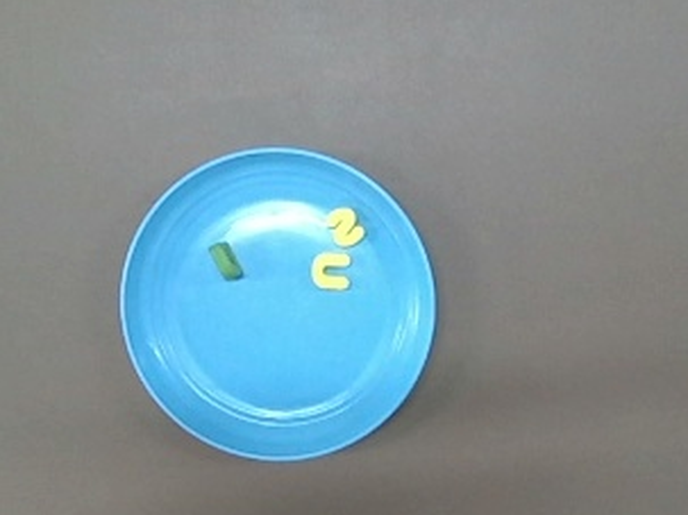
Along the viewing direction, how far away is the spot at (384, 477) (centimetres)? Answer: 57.9 centimetres
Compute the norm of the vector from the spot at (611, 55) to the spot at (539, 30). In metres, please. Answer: 0.048 metres
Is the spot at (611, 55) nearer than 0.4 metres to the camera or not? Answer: No
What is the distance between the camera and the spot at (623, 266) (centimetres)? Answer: 56.5 centimetres
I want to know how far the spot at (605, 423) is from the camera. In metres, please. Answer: 0.572 metres
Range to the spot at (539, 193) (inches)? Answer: 22.2 inches
